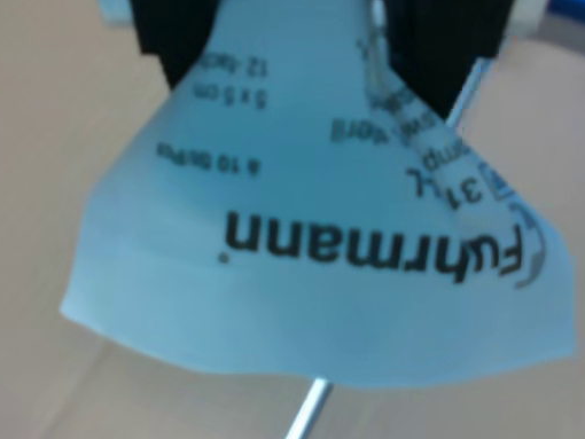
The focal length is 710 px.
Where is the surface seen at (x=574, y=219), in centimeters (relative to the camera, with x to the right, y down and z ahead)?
(11.2, 0.0, 28.7)

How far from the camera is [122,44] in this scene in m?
0.34

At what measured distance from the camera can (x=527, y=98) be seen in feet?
1.04

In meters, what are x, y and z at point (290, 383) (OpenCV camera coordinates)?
(-0.001, 0.059, 0.255)

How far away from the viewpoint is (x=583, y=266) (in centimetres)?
27.6

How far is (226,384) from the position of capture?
0.838 feet

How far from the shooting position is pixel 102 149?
0.31m

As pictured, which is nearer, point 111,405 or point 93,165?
point 111,405

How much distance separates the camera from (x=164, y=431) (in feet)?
0.81

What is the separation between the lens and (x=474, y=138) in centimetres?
30.6

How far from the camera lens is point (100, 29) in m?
0.34

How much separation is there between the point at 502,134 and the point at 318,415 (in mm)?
146

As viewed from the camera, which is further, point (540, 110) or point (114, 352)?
point (540, 110)

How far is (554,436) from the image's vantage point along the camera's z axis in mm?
244

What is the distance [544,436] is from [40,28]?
0.28 m

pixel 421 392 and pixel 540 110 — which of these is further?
pixel 540 110

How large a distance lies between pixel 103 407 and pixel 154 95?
0.14 m

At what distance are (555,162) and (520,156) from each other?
1.4 centimetres

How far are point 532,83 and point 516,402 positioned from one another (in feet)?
0.48

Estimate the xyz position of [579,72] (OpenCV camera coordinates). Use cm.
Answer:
(12.8, -6.6, 32.4)
